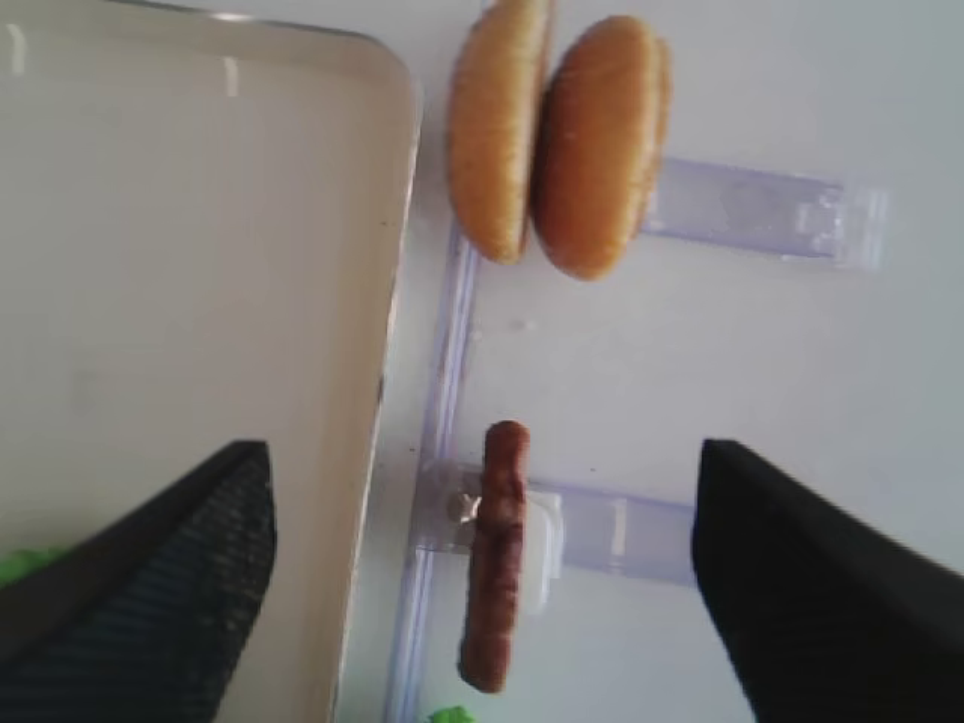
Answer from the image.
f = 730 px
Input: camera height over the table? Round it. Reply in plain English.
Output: It's 13 inches up.
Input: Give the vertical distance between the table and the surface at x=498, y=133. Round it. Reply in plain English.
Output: It's 4 inches up.
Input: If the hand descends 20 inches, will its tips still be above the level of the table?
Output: No
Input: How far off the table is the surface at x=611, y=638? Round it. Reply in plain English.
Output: It's 0 inches up.
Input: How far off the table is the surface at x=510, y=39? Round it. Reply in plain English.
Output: Its height is 4 inches.
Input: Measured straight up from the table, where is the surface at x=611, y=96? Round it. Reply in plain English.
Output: Its height is 4 inches.
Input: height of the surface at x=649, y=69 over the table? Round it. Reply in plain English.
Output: Its height is 4 inches.
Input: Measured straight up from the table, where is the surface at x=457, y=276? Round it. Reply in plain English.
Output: It's 0 inches up.
